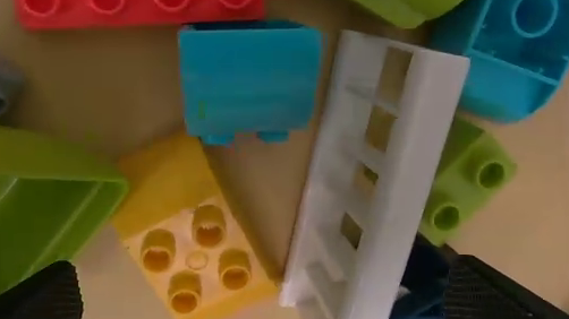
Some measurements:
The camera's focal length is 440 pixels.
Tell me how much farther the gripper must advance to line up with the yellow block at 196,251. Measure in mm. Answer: 29 mm
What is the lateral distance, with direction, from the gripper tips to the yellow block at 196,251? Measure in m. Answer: left 0.020 m
